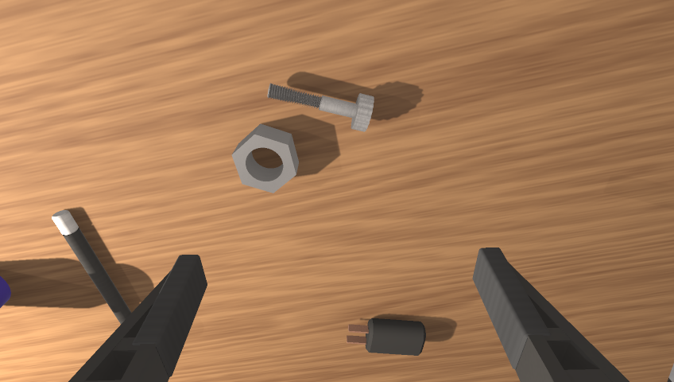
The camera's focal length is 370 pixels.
Prompt: The distance from the gripper fingertips to the pen is what? A rough figure will do. Spell it out.
Response: twenty-three centimetres

Prompt: Quick one: lateral offset from the jaws to the nut? A rough figure will do. Spell it out.
Response: left: five centimetres

Prompt: What about the bolt, within 5 centimetres of the jaw tips? Answer yes or no.
Response: no

Prompt: Sideways, where's the plug compared to the fingertips? A rough figure will do. Spell it out.
Response: right: four centimetres

Prompt: camera view, up or down, to get the fingers pointed at the plug
Response: down

Prompt: Distance of point (507,151) from the gripper fingertips? A rough figure will do. Spell it out.
Response: sixteen centimetres

Prompt: Would a move to the left bring the gripper in line with point (602,262)? Answer yes or no.
Response: no

